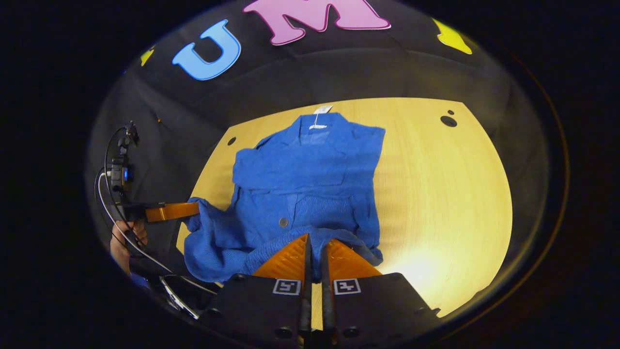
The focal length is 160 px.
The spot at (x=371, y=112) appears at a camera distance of 42.6 cm.
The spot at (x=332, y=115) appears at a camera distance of 43.7 cm.
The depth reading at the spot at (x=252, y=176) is 37.3 cm.
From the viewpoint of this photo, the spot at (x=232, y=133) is 67.2 cm away.
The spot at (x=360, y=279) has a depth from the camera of 6.3 cm.
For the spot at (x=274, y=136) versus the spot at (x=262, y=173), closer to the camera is the spot at (x=262, y=173).
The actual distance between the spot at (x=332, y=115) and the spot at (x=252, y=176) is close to 30.8 cm.
